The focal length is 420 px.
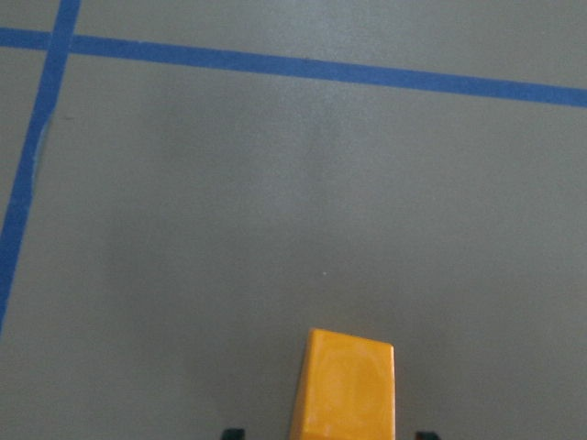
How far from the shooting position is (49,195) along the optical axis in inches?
7.29

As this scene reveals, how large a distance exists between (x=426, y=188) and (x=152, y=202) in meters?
0.124

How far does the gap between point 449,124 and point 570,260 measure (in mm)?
83

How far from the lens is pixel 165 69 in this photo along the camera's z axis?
0.202 m

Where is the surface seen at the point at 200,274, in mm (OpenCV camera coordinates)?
(-40, 24, 182)

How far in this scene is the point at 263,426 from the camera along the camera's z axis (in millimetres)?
170

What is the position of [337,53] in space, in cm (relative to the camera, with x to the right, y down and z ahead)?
(2.1, -8.2, 21.0)

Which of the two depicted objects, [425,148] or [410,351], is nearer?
[410,351]

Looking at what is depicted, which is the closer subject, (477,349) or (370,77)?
(477,349)

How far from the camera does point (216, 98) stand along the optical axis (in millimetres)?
200

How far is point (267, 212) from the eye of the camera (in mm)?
190

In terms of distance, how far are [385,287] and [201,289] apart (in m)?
0.080

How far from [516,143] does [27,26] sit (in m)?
0.242

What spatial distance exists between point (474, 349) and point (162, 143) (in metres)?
0.165

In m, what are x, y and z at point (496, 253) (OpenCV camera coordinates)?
(0.091, 0.016, 0.192)

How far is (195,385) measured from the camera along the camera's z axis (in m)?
0.172

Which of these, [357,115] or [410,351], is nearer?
[410,351]

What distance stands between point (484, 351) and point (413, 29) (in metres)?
0.158

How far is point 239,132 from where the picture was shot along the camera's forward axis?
197mm

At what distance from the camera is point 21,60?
0.199 m

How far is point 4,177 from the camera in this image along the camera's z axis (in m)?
0.186
